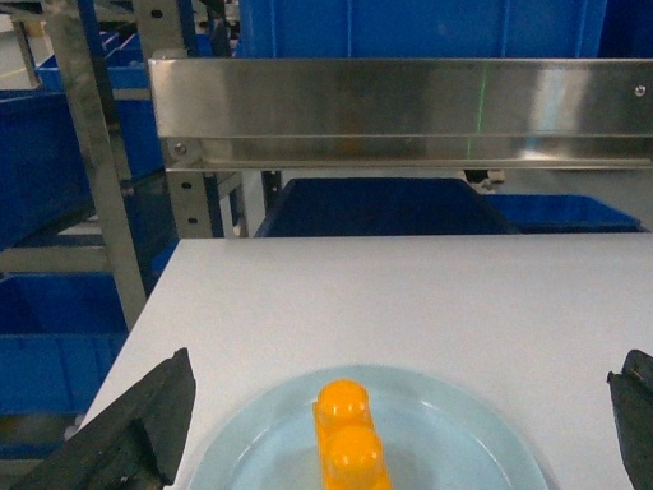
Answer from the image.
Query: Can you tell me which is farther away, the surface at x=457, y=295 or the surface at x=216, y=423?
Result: The surface at x=457, y=295, by depth.
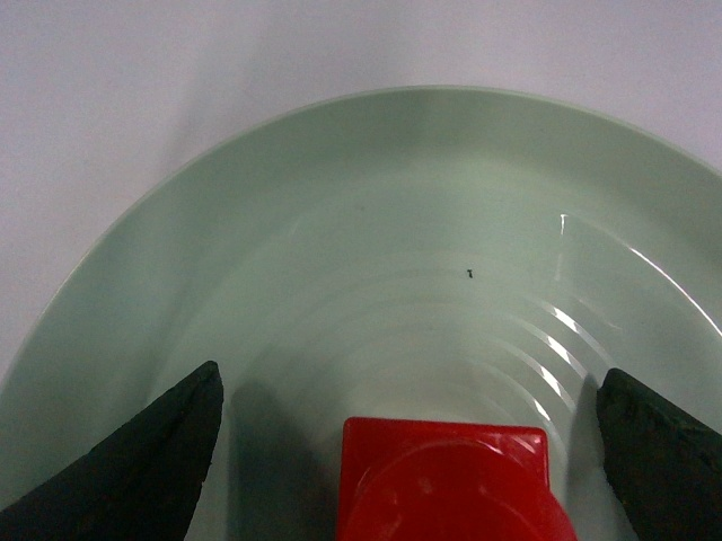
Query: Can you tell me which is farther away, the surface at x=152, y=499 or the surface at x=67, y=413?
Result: The surface at x=67, y=413, by depth.
